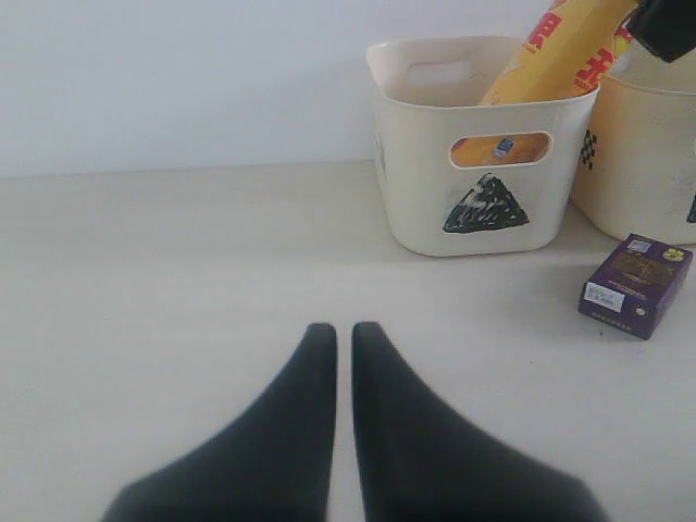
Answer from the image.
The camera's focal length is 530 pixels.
Q: Depth estimate for the purple box near (636, 285), please. (Unit: cm)
A: 38.4 cm
Q: Give me the range from the camera to the point at (276, 353). (Unit: cm)
A: 38.6 cm
Q: I'd like the distance from the camera to the triangle bin near (419, 163). (Unit: cm)
A: 43.1 cm
Q: Out of the point at (547, 389) and the point at (562, 251), which one is the farther away?
A: the point at (562, 251)
